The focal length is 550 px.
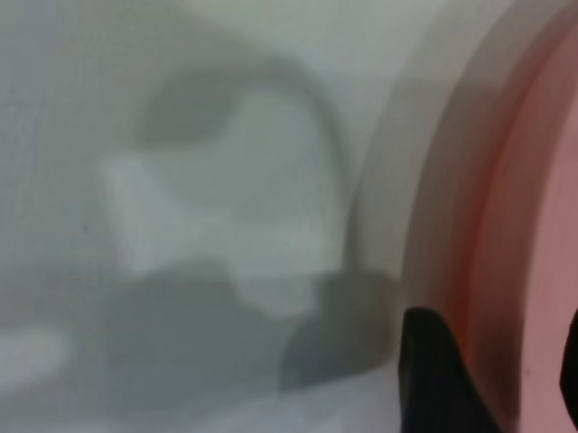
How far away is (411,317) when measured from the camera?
0.121 metres

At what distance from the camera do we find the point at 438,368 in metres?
0.099

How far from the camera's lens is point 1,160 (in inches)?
4.06

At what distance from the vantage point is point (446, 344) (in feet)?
0.356

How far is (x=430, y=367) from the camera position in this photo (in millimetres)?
99

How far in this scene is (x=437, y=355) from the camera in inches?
4.05
